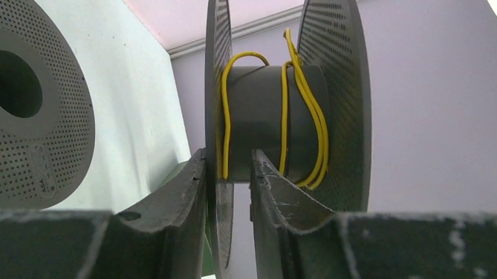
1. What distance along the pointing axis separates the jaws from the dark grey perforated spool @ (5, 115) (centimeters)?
6.6 cm.
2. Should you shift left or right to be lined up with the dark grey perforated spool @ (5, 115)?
Left.
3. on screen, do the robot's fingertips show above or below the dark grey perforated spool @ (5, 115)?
Below.
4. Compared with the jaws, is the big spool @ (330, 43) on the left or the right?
Right.
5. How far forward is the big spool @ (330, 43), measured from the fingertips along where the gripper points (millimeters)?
65 mm.
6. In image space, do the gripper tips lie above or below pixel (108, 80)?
Below.
